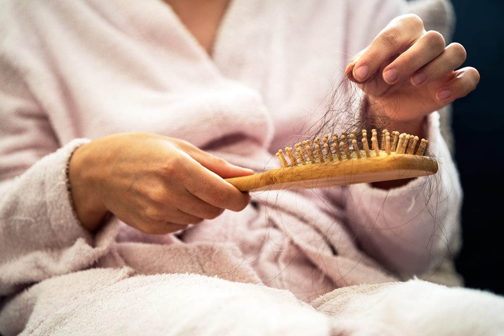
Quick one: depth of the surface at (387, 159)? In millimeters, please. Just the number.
384

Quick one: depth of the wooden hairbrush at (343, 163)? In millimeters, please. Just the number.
398

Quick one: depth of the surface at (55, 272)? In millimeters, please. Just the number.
513

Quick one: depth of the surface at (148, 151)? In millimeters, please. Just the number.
471

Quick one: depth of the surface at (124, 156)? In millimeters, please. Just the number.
486

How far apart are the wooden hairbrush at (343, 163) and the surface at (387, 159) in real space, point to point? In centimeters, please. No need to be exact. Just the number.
3

